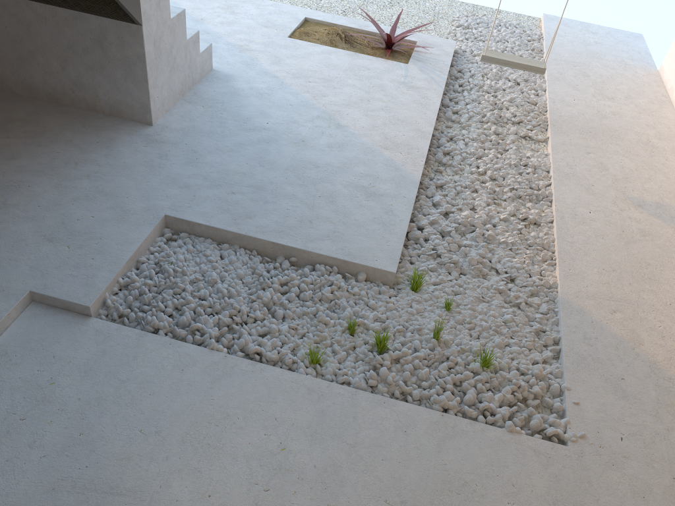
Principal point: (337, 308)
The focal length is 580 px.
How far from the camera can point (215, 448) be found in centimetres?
210

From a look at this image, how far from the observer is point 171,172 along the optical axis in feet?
10.5

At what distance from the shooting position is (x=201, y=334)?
2.51m

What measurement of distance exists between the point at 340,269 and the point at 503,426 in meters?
1.08

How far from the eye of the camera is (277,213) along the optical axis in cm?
304

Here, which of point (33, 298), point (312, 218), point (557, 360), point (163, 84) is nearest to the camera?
point (33, 298)

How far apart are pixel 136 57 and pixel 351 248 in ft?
5.41

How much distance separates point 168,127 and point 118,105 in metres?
0.31

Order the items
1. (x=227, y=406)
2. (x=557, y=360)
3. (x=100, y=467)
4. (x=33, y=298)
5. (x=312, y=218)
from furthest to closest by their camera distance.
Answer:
(x=312, y=218)
(x=557, y=360)
(x=33, y=298)
(x=227, y=406)
(x=100, y=467)

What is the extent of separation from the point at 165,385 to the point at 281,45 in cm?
338

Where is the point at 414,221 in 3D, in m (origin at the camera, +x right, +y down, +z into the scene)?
(0.44, -0.49, 3.28)

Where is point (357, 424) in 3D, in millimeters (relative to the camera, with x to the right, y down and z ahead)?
(78, 450, 2245)

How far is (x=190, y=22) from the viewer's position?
15.6 feet

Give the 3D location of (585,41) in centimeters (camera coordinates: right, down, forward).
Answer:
(248, -267, 584)

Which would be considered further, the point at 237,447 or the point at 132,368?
the point at 132,368

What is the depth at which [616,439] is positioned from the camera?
235cm

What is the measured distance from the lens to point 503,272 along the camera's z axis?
3.08m

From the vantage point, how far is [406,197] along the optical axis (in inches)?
130

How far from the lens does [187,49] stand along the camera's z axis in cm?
371

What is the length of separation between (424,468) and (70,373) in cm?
139

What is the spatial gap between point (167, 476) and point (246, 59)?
3.41 m

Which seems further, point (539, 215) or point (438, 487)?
point (539, 215)

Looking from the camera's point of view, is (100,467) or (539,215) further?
(539,215)
